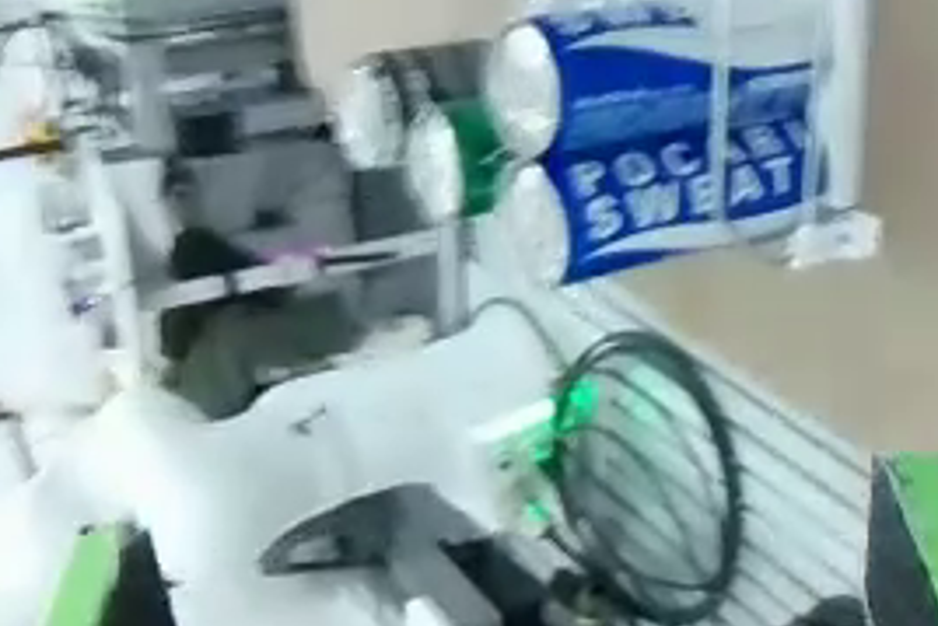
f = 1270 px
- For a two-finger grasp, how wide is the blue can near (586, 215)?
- Approximately 0.045 meters.
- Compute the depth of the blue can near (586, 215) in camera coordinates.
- Approximately 0.467 meters.
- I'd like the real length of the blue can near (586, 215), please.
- Approximately 0.130 meters.
